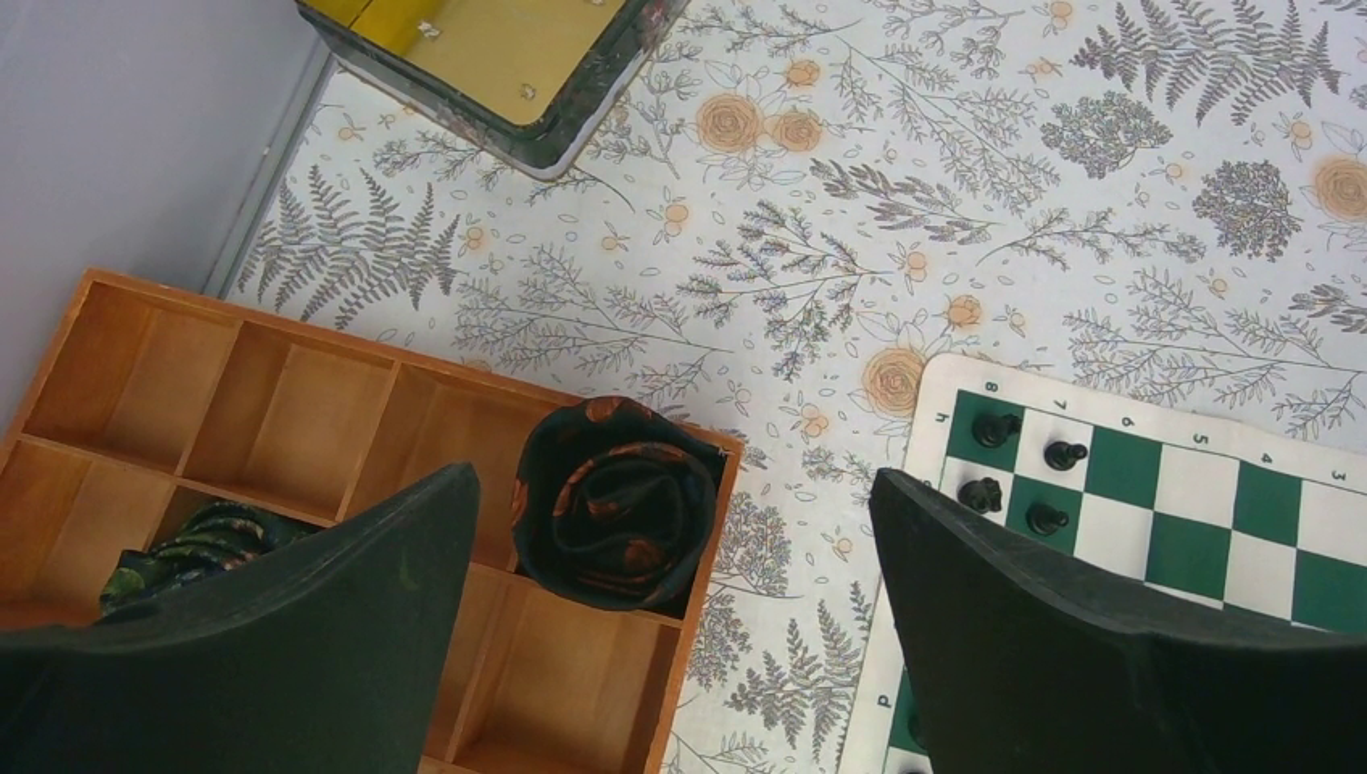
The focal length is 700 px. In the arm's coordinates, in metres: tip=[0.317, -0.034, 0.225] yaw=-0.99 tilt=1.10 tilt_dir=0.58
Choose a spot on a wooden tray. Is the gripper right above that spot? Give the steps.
Wooden tray: pixel (292, 405)
Going straight down, the gripper lands at: (685, 518)
Error right in the image ≈ -0.216 m
Error up in the image ≈ 0.063 m
Image right, in the arm's axes = (cos(yaw), sin(yaw)) = (cos(-0.99), sin(-0.99)) = (0.549, -0.836)
Image up, in the arm's axes = (-sin(yaw), cos(yaw)) = (0.836, 0.549)
Move = error right * image right + error up * image up = -0.216 * (0.549, -0.836) + 0.063 * (0.836, 0.549) = (-0.066, 0.215) m
New position = tip + move = (0.317, -0.034) + (-0.066, 0.215) = (0.251, 0.181) m
Length of the move = sqrt((-0.066)^2 + 0.215^2) = 0.225 m
Lined up (within 0.02 m)? 0.225 >= 0.02, so no
